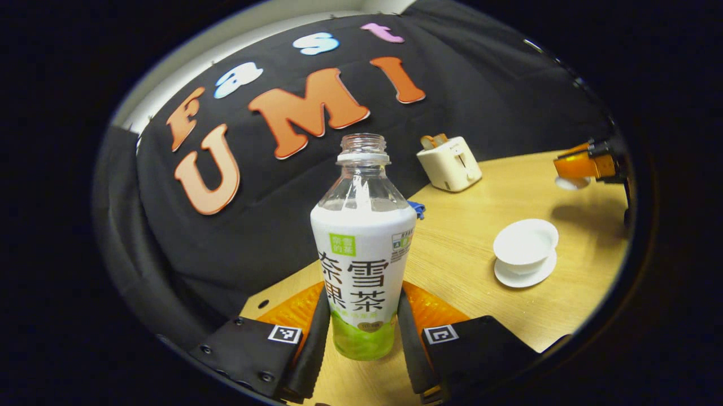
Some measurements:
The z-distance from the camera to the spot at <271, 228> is 544 mm.
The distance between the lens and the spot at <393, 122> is 564 mm.
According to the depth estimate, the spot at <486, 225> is 297 mm from the camera.
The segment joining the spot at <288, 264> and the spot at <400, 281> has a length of 584 mm.
